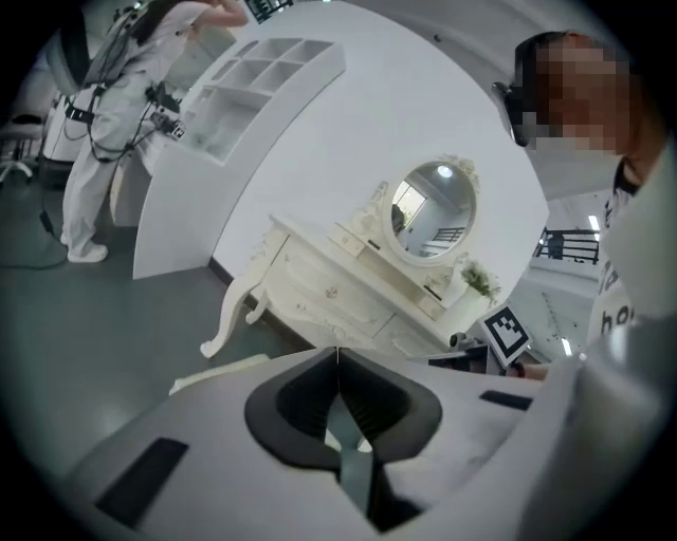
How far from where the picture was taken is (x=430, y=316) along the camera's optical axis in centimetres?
72.7

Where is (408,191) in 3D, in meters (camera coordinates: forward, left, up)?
(0.752, -0.365, 0.419)

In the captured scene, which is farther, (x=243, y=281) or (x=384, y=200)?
(x=384, y=200)

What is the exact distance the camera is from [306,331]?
103.9 cm

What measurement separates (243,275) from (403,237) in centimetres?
75.2

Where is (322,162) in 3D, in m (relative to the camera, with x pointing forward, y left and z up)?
(0.818, 0.100, 0.633)

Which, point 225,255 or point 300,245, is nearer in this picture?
point 300,245

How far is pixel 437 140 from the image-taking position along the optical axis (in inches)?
27.06

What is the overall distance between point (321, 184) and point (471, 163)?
879 mm

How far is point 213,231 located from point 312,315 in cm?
99.8

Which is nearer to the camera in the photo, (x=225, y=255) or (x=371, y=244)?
(x=371, y=244)

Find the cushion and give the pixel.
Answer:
(217, 370)

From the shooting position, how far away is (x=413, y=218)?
78.1 cm

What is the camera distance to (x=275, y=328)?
3.426ft

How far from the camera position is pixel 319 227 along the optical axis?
2.809 feet

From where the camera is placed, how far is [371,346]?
495 millimetres

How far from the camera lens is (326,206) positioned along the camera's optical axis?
84.4 centimetres

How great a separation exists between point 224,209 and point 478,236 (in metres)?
1.583

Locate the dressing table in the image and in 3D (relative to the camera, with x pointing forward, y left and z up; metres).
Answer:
(328, 292), at (0.455, 0.031, -0.060)
